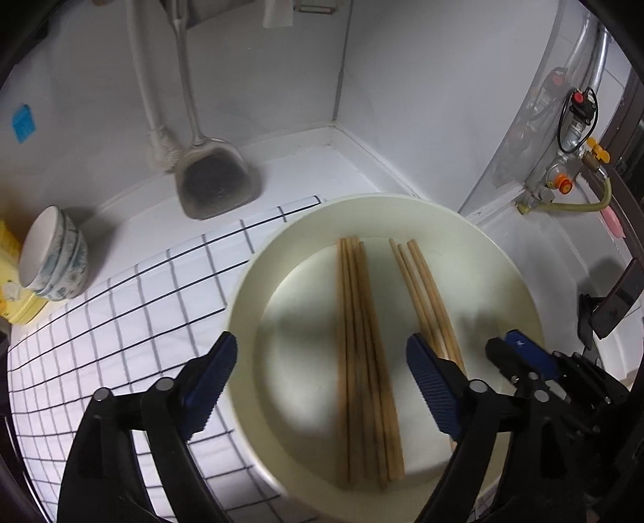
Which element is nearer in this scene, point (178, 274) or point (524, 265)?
point (178, 274)

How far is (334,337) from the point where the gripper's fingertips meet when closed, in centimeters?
8.6

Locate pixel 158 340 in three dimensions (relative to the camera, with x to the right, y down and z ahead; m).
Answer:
(-0.172, 0.075, 0.211)

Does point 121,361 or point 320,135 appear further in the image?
point 320,135

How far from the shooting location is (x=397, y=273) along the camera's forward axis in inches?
9.82

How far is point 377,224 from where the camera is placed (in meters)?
0.253

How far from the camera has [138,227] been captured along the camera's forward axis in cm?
28.2

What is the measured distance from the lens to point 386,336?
0.216 meters

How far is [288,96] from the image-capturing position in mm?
297

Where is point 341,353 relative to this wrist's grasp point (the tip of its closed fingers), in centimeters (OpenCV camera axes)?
(1.7, 3.7, 7.1)

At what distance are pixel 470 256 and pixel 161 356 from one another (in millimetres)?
350

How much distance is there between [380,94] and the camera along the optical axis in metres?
0.266

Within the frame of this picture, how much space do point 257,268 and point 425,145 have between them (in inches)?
9.44

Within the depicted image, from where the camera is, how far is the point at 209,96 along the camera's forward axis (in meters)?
0.234

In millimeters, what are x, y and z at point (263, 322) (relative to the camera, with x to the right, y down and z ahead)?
(-52, 48, 212)

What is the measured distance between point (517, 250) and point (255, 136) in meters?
0.468

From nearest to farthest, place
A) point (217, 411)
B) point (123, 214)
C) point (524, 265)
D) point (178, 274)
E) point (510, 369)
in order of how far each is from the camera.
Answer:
1. point (510, 369)
2. point (217, 411)
3. point (178, 274)
4. point (123, 214)
5. point (524, 265)

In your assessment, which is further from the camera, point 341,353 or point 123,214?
point 123,214

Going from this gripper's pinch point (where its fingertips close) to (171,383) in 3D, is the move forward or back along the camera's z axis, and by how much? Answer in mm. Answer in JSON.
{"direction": "back", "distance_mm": 63}

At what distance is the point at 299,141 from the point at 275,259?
0.256 meters

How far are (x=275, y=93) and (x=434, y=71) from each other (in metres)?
0.216

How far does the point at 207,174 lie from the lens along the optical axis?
0.805 feet

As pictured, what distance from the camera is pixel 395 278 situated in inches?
9.69

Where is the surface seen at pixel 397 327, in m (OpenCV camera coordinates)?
(0.071, 0.055, 0.221)

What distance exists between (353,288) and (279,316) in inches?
2.87

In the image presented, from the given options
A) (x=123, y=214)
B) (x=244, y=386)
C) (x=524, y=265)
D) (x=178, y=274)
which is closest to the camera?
(x=244, y=386)

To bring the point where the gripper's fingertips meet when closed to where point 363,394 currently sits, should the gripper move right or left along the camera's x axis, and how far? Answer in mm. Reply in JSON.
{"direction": "right", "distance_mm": 35}
